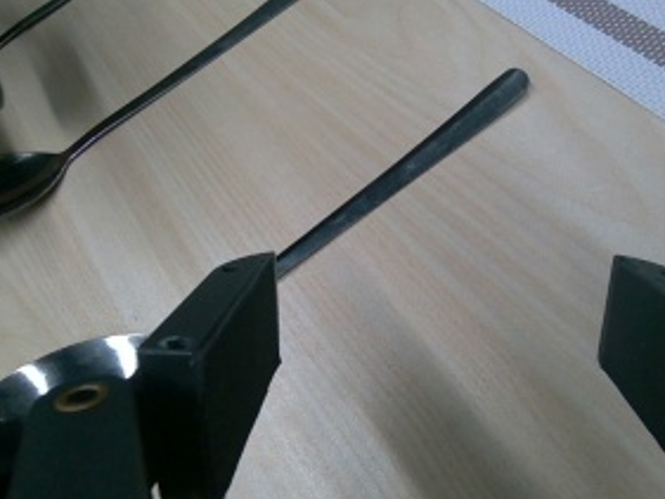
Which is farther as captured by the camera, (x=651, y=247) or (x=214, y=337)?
(x=651, y=247)

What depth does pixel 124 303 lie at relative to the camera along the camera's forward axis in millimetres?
170

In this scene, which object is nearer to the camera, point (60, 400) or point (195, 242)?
point (60, 400)

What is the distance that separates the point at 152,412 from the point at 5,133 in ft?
0.661

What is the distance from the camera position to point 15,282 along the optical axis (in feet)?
0.619

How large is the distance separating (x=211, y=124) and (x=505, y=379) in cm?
13.3

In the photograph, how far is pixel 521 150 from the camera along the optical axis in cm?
14.7

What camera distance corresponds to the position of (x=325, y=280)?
151 millimetres

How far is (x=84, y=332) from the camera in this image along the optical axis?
0.171 m

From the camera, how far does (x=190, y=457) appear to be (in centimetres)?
7.0

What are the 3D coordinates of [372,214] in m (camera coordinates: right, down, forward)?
(0.012, -0.011, 0.155)

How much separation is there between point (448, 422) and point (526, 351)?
26mm

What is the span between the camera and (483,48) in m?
0.167

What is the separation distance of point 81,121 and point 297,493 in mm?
165

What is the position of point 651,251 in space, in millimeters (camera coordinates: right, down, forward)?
(82, 1, 124)

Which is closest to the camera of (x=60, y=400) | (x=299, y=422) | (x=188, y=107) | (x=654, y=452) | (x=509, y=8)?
(x=60, y=400)

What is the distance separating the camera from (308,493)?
129 millimetres

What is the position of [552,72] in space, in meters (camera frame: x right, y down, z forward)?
(0.069, -0.056, 0.155)

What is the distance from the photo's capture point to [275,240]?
0.532ft

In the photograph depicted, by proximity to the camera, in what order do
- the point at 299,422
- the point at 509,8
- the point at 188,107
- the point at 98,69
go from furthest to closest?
the point at 98,69 > the point at 188,107 > the point at 509,8 > the point at 299,422

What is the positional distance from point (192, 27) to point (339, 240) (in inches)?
4.83

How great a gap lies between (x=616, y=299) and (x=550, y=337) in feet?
0.131

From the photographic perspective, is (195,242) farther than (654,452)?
Yes
